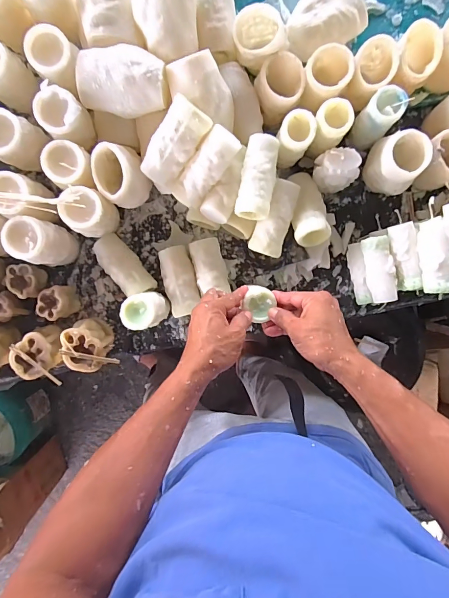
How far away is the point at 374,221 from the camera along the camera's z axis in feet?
1.912

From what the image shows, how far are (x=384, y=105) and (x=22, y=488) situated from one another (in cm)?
129.3

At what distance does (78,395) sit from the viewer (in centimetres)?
127.7

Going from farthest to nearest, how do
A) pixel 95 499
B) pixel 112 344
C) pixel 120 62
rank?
pixel 112 344 → pixel 120 62 → pixel 95 499

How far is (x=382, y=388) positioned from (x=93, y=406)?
1138mm

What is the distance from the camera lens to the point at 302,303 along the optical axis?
0.461 m

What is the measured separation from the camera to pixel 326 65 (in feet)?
1.694

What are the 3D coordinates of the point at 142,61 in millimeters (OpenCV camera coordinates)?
(-108, -316, 466)

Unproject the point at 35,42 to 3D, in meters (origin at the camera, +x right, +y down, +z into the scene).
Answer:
(-0.247, -0.337, 0.463)

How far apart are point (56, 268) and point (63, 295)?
0.069 metres

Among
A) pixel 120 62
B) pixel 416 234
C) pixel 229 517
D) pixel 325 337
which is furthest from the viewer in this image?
pixel 416 234

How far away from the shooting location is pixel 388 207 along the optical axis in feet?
1.924

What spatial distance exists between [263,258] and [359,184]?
20.5 centimetres

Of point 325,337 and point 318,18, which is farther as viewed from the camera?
point 318,18

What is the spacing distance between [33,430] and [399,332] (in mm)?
1136

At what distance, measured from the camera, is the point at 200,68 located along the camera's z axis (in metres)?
0.459

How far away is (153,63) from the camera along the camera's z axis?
0.469m

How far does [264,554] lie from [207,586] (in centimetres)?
4.1

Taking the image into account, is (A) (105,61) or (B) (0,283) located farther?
(B) (0,283)

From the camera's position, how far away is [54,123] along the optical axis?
47.8 centimetres

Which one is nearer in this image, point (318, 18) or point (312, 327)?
point (312, 327)

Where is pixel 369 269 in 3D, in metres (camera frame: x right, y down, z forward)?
(0.227, -0.047, 0.546)

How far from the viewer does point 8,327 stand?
23.14 inches
